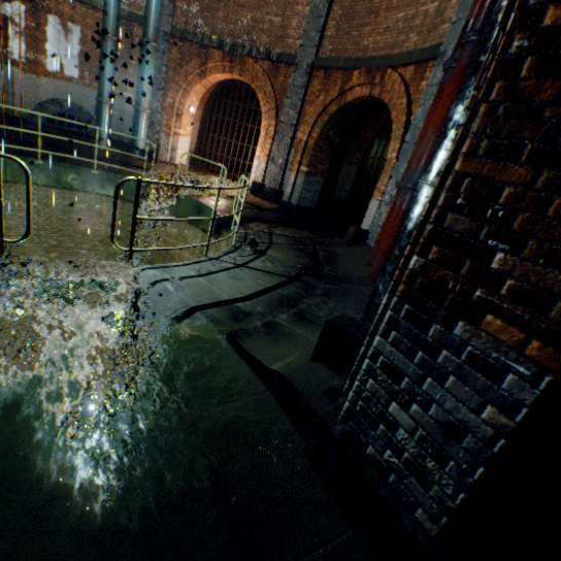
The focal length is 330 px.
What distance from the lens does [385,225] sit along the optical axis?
22.3 feet

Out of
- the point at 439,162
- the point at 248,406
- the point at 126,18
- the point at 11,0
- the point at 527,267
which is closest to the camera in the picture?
the point at 527,267

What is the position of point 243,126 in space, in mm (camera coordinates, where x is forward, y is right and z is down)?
(15029, -1709, -7044)

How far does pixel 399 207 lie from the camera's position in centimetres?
585

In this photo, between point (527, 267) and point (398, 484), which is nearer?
point (527, 267)

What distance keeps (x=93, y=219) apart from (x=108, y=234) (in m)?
0.68

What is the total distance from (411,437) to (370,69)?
10058 mm

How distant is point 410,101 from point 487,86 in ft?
24.9

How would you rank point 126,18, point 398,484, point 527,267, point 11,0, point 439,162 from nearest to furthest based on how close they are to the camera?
point 527,267, point 398,484, point 439,162, point 11,0, point 126,18

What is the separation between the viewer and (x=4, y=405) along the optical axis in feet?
7.65

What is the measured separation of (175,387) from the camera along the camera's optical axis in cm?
297

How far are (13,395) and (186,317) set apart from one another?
5.74ft

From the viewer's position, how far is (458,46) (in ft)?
18.7

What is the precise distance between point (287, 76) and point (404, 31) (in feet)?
13.5

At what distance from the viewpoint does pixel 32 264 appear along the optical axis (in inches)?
408

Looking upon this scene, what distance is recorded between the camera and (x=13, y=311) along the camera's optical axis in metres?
3.57

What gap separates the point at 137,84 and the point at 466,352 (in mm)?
14391

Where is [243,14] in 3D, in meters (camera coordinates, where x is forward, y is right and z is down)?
(11.38, -1.29, -9.18)

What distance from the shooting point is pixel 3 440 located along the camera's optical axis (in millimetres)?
2108

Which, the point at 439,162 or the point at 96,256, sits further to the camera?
the point at 96,256

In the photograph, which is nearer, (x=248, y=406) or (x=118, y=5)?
(x=248, y=406)

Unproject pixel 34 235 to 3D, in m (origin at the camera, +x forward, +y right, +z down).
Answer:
(10.04, -7.81, -1.42)

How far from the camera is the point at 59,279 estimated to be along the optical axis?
438 inches
